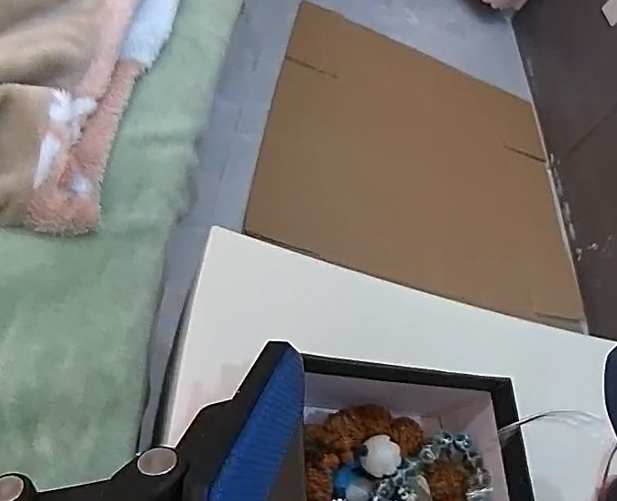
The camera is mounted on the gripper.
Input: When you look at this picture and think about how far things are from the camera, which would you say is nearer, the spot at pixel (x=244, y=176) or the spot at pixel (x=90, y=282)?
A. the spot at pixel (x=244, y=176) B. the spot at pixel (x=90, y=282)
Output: B
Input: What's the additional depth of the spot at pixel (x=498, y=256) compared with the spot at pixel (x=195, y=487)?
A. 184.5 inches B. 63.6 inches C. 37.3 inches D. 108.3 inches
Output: C
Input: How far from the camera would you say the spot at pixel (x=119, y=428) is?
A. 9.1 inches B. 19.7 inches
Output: A
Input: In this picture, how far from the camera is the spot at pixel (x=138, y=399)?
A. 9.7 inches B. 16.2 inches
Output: A
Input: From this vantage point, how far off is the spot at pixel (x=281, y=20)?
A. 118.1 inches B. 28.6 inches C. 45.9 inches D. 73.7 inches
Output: C
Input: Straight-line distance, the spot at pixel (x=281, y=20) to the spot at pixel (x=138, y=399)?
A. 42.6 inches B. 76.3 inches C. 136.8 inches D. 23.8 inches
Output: A
